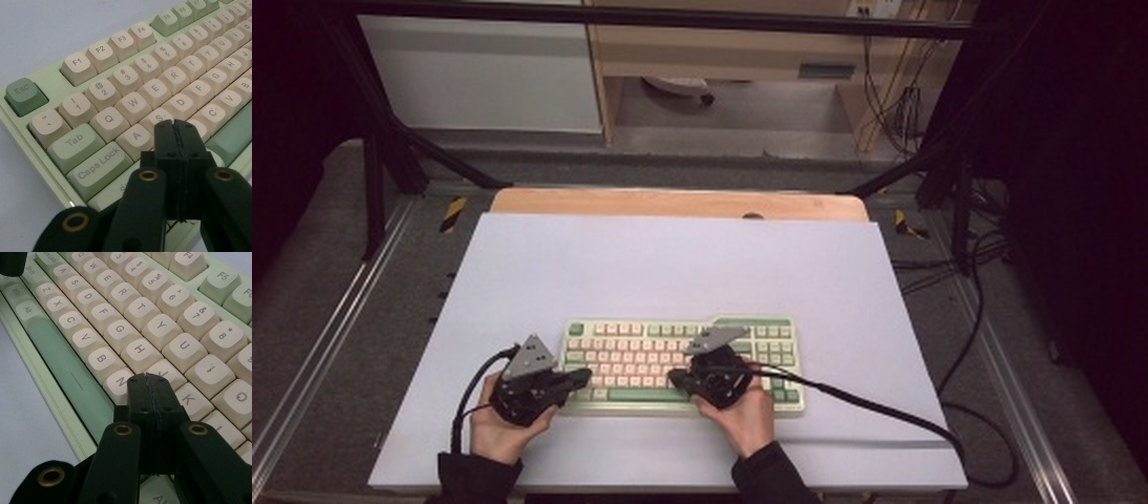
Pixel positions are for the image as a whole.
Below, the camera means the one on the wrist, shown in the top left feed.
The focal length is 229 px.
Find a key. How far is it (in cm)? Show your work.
Pixel: (140, 137)
Endpoints: (126, 150), (147, 130)
Size in pixels = sqrt((147 - 126)^2 + (150 - 130)^2) = 29 px
Physical size: about 1.7 cm
Depth = focal length * physical size / size in pixels = 229 * 1.7 / 29 = 13.4 cm
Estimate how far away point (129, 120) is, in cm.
14.0
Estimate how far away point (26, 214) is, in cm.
13.2
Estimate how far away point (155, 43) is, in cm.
18.1
